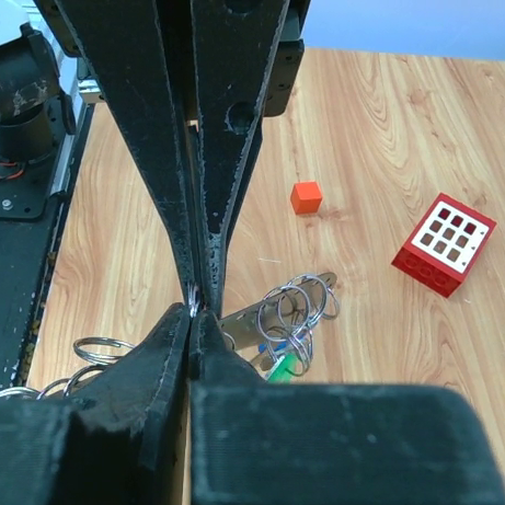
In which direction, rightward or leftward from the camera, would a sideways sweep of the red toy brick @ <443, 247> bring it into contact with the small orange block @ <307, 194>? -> leftward
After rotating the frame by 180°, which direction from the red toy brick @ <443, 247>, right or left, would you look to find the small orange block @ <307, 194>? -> right
